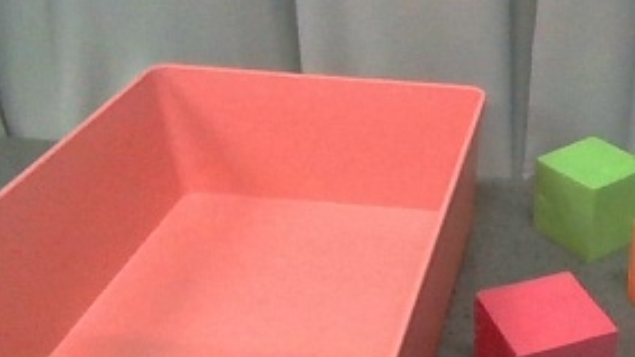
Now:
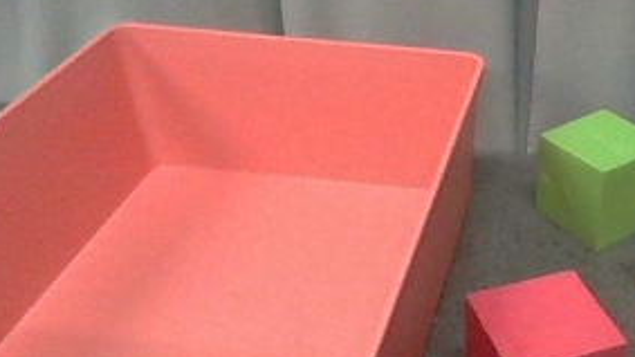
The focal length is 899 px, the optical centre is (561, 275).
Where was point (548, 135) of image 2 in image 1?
[543, 159]
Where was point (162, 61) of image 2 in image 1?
[194, 97]
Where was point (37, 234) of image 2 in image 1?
[87, 250]
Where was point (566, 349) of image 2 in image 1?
[565, 335]
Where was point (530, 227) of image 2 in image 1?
[528, 242]
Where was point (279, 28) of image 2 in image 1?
[296, 67]
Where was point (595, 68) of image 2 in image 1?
[584, 99]
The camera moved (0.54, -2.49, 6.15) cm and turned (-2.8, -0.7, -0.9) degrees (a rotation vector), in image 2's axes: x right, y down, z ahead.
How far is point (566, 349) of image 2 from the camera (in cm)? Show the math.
Match in image 1: (565, 335)
Lens distortion: small
Corrected for the turn = (565, 335) rotated by (2.8, 0.7, 0.9) degrees = (575, 291)
Disparity in y = 291 − 349 = -58 px
Pixels from centre = 291 − 275 = 16 px
Depth = (focal length × move down − pixels from centre × move ahead) / disparity = (899 × (-2.49) − 16 × 6.15) / (-58) = (-2238.51 − 98.4) / (-58) = -2336.91 / (-58) = 40.3 cm
